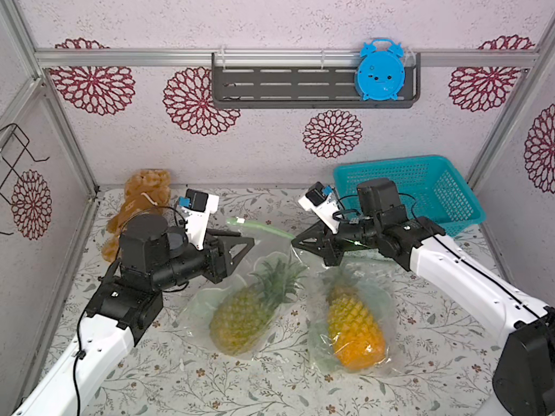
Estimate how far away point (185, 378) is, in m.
0.870
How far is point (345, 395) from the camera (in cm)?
85.0
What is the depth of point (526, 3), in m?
0.872
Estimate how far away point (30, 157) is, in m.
0.886
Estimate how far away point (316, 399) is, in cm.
84.3
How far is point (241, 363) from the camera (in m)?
0.886
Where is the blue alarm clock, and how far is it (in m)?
(380, 72), 0.902 m
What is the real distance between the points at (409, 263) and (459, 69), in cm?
64.1
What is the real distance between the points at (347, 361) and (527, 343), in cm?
42.4
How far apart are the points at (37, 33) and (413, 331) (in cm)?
110.8
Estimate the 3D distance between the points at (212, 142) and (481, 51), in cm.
71.8
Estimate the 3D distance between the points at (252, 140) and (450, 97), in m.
0.543
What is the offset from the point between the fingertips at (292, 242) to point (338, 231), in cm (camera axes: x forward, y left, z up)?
-7.4, -7.9, 2.3
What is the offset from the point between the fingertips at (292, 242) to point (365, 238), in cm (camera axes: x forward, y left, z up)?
-8.7, -12.5, 1.1
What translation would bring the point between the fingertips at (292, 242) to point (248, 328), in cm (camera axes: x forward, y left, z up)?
2.0, 8.7, -17.8
